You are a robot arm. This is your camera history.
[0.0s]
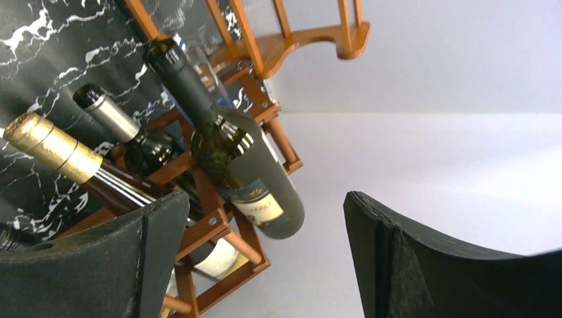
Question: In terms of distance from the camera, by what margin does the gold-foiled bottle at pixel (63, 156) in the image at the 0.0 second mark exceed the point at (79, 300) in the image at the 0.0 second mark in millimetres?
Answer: 161 millimetres

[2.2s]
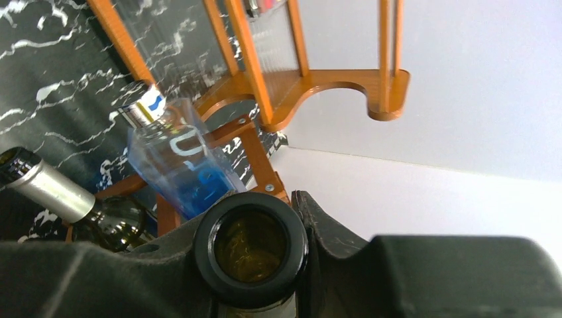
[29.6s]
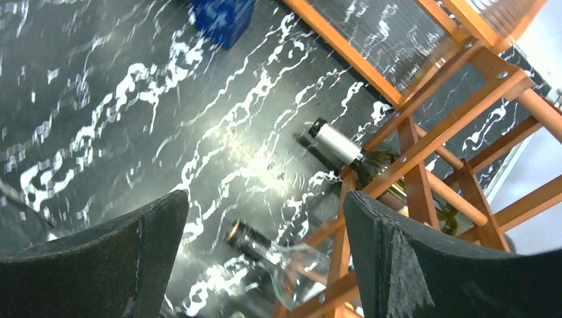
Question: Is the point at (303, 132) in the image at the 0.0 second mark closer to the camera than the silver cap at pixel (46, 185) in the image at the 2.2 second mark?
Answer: nope

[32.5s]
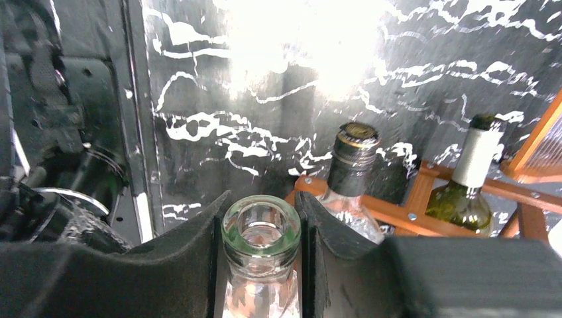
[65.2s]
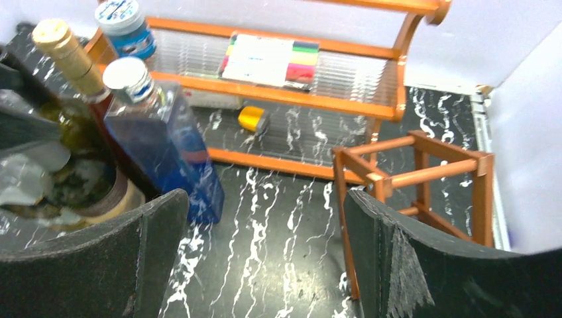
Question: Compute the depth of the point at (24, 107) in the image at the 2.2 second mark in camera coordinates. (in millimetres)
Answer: 268 millimetres

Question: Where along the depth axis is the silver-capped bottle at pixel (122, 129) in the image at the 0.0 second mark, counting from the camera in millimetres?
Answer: 329 millimetres

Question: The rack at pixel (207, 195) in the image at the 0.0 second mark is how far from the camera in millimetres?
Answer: 305 millimetres

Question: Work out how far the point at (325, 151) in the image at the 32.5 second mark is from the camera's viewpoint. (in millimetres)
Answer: 301 millimetres

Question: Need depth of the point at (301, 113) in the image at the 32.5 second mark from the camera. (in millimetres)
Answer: 269 millimetres

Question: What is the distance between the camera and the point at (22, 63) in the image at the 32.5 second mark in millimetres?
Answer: 190 millimetres

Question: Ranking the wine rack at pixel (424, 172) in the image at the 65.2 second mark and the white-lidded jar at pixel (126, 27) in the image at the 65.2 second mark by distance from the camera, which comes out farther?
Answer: the white-lidded jar

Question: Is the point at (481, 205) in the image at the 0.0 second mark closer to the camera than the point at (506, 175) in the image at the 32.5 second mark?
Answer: nope

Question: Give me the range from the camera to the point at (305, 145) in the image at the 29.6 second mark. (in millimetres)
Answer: 422 millimetres

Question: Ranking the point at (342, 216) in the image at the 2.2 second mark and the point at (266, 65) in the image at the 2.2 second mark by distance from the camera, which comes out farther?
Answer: the point at (342, 216) in the image at the 2.2 second mark

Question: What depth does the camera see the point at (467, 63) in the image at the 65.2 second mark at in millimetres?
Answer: 614 millimetres

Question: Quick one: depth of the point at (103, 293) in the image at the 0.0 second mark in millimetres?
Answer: 77 millimetres

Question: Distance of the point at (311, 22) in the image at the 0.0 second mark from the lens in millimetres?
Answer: 653 millimetres

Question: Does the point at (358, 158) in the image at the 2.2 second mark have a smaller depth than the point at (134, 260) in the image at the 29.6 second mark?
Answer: nope

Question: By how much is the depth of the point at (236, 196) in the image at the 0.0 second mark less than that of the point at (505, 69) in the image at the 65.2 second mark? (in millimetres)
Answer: 295 millimetres

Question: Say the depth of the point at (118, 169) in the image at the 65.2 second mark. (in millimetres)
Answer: 349 millimetres

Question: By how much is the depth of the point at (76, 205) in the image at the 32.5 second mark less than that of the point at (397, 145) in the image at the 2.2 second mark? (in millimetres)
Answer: 477 millimetres

